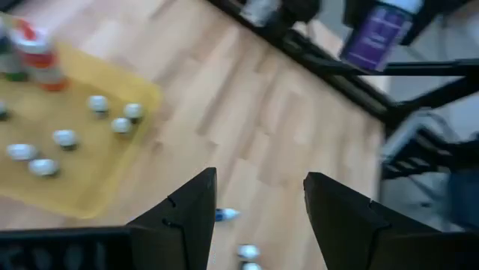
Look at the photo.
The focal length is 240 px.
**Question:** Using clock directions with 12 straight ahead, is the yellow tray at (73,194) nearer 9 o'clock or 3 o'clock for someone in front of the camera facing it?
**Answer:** 3 o'clock

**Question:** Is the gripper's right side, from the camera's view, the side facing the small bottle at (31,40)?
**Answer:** no

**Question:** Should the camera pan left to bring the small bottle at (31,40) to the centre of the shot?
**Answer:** yes

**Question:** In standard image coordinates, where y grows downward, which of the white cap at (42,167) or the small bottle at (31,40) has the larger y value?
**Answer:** the white cap

